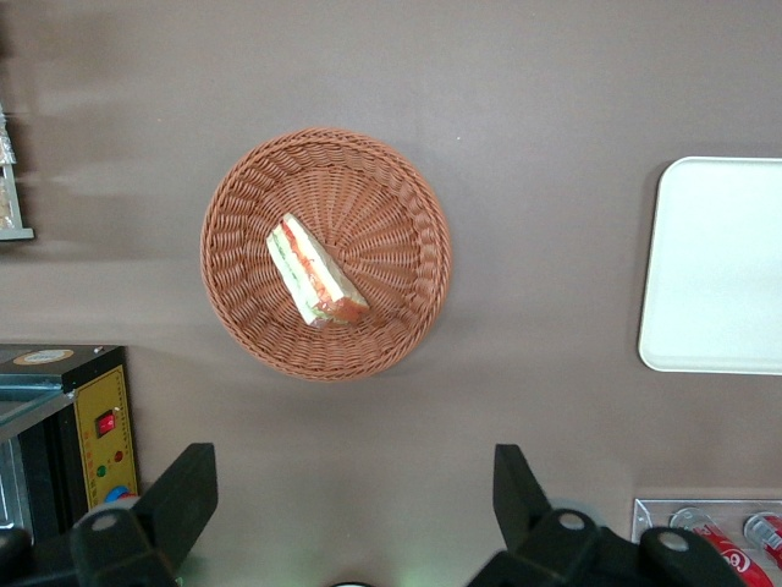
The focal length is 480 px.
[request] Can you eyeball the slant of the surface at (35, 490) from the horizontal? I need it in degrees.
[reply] 3°
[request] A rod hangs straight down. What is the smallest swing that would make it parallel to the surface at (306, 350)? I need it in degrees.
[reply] 38°
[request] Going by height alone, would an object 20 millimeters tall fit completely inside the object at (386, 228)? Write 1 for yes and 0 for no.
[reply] 1
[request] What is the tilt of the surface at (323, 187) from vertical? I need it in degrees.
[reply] 85°
